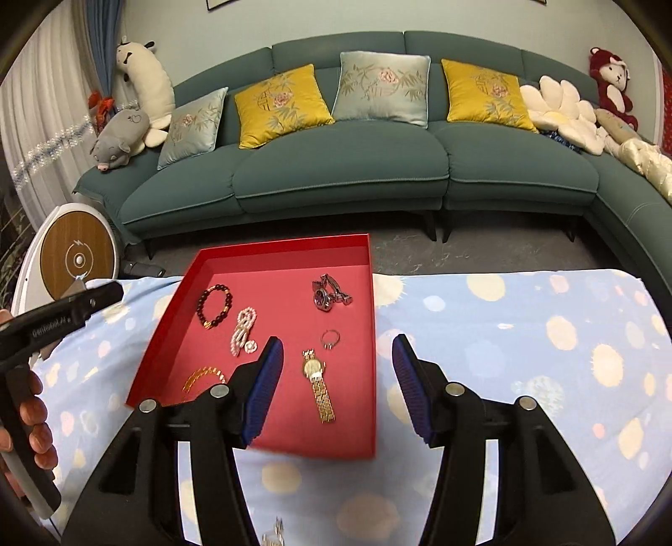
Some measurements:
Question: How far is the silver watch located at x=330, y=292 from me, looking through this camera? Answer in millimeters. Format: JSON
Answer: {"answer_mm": 308}

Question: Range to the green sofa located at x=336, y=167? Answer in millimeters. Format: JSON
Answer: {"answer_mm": 727}

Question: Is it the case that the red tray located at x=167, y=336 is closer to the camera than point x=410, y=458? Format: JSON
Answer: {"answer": false}

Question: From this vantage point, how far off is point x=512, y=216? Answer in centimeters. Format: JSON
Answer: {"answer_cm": 99.3}

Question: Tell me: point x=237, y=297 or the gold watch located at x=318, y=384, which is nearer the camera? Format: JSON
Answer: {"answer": "gold watch located at x=318, y=384"}

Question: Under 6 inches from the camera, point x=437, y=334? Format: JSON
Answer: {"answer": false}

